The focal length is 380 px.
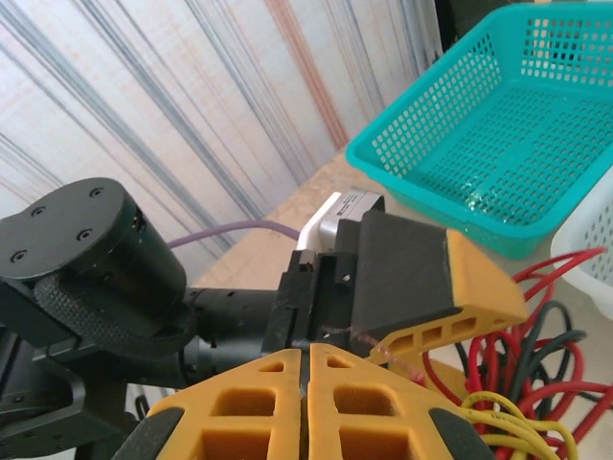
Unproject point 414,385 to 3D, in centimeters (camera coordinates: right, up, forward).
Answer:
(2.1, -3.0, 7.2)

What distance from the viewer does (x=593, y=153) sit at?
452 millimetres

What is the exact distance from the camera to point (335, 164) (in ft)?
2.142

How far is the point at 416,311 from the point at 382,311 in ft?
0.036

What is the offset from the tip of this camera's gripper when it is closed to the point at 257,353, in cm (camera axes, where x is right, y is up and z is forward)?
(-2.2, -2.3, 7.6)

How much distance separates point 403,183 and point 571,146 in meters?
0.242

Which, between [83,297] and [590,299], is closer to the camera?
[83,297]

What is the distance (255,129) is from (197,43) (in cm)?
15.8

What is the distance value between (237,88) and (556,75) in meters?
0.470

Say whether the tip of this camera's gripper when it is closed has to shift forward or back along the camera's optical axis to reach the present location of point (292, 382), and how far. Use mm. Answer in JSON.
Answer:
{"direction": "back", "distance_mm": 21}

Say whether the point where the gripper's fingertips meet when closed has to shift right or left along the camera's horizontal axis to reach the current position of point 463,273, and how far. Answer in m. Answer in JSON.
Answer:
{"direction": "right", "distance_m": 0.054}

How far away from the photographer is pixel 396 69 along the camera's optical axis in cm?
74.4

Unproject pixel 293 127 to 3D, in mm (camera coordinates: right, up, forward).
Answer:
(-19, 178, 675)

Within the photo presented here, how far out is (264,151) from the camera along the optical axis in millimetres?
664

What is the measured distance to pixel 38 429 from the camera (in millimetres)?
177

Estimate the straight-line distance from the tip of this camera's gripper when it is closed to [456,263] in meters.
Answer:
0.069

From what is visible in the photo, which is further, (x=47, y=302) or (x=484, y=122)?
(x=484, y=122)

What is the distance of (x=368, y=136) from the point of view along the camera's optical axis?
19.53 inches

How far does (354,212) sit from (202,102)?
42.5 centimetres

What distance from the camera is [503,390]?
0.154 metres

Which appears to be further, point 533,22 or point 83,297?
point 533,22

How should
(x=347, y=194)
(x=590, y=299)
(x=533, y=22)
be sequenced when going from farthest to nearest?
(x=533, y=22) → (x=590, y=299) → (x=347, y=194)

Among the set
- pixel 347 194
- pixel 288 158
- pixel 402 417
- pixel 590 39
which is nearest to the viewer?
pixel 402 417

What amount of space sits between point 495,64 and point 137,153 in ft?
1.817

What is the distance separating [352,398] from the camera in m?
0.073

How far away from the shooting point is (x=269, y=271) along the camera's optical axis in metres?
0.566

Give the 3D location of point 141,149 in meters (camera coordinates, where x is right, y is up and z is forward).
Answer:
(-0.238, 0.113, 0.548)
